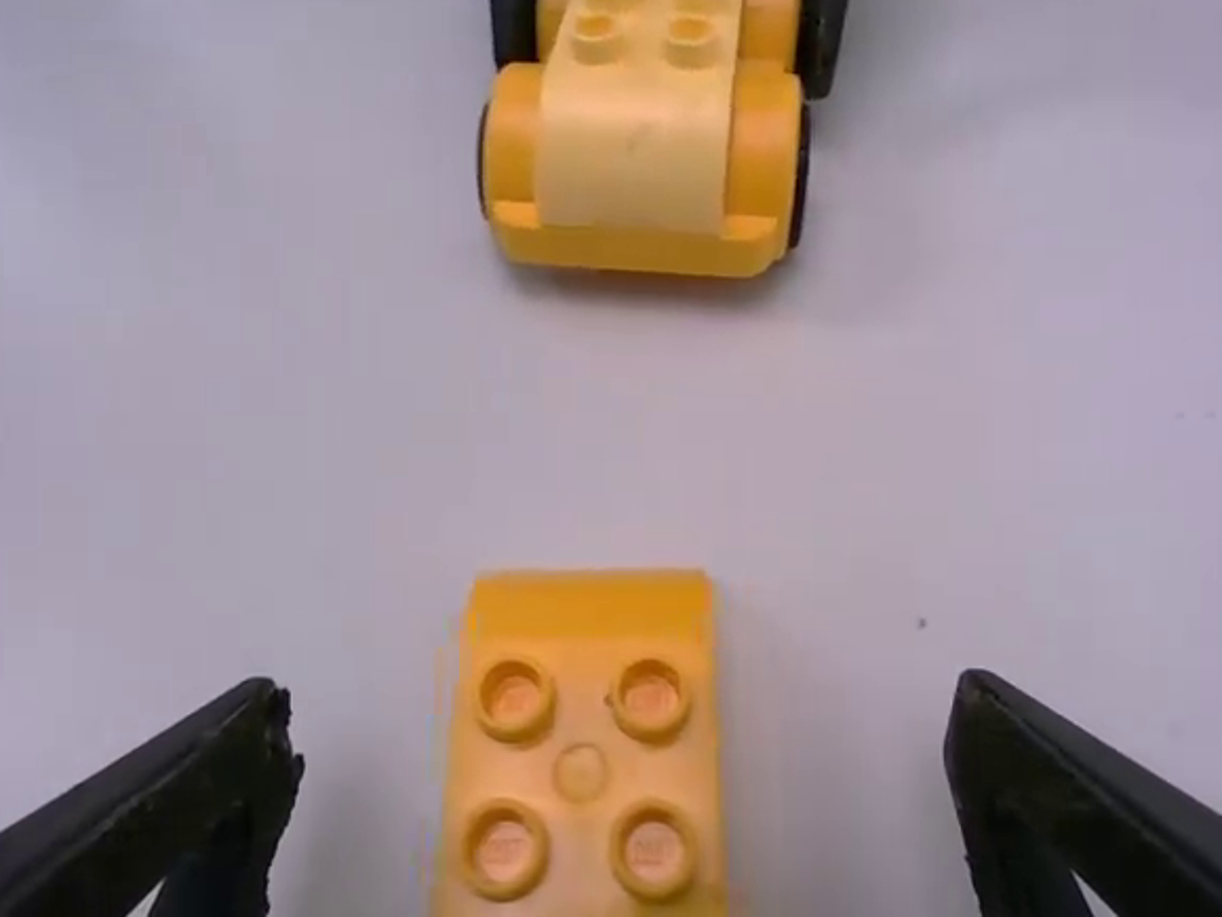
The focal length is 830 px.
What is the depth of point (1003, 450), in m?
0.139
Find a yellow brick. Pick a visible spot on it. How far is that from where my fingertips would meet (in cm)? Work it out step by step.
Where the fingertips would meet: pixel (619, 723), depth ~ 9.5 cm
Yellow brick: pixel (580, 774), depth ~ 9.2 cm
Forward = object depth - fingertip depth = 9.2 - 9.5 = -0.3 cm
Right of the fingertips ~ -0.4 cm
Down from the fingertips ~ 0.5 cm
Distance = sqrt(forward**2 + right**2 + down**2) = sqrt((-0.3)**2 + (-0.4)**2 + 0.5**2) = 0.7 cm
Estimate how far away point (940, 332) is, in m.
0.154
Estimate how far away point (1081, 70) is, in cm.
19.6
